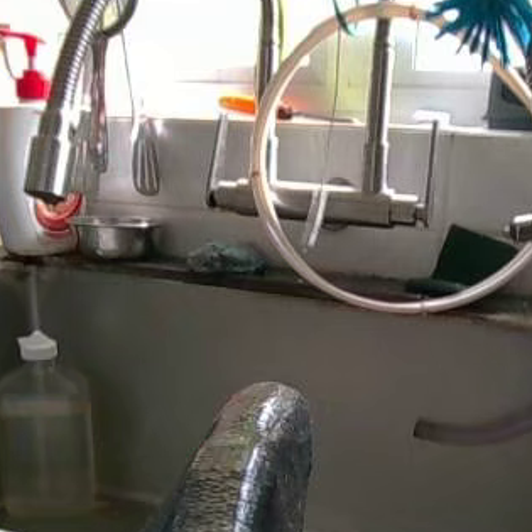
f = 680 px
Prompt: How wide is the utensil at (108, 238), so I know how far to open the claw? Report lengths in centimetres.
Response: ~3.7 cm

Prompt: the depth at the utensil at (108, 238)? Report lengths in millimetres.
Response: ~600 mm

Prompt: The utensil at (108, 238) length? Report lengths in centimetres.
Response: ~6.6 cm

